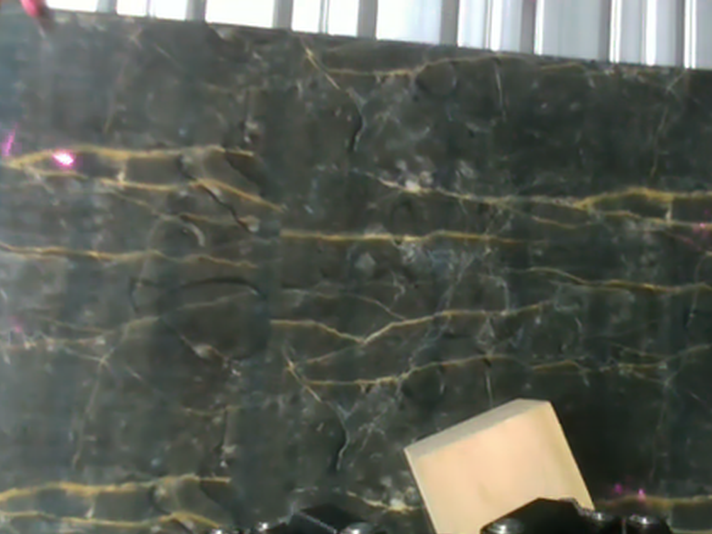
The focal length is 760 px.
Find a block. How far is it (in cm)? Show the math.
Pixel: (492, 467)
Endpoints: (425, 503), (568, 447)
Span in pixels = sqrt((568 - 425)^2 + (503 - 447)^2) = 154 px
Actual span: about 6.0 cm
Depth = focal length * actual span / span in pixels = 760 * 6.0 / 154 = 29.6 cm
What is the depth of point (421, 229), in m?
0.365
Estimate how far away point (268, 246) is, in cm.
35.4
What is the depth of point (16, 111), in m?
0.346
